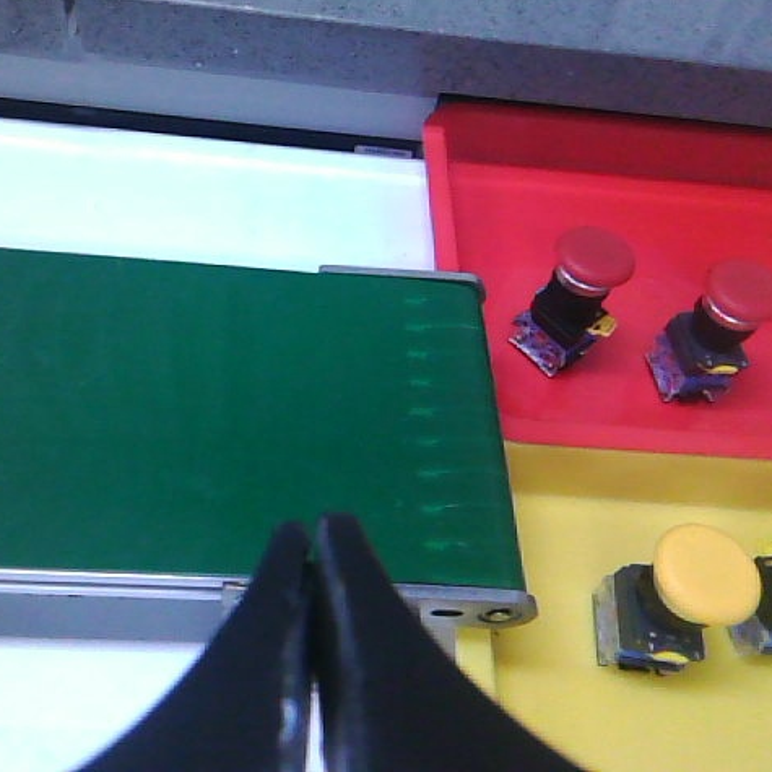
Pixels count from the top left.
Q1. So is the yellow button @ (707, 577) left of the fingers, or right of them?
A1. right

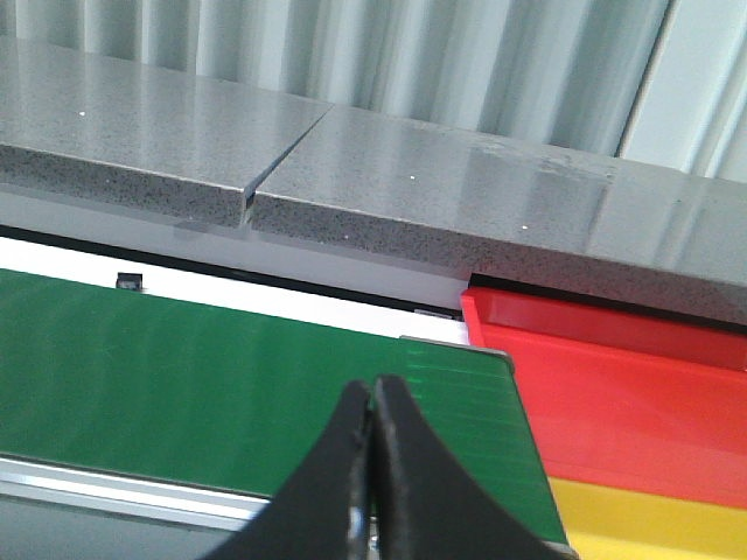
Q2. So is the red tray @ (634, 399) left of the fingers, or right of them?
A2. right

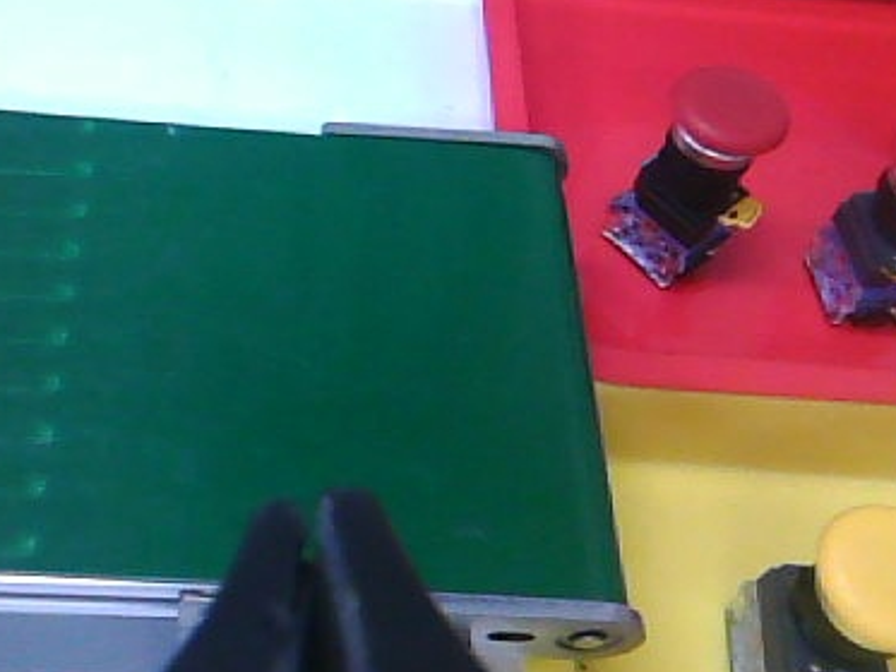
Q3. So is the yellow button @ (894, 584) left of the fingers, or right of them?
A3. right

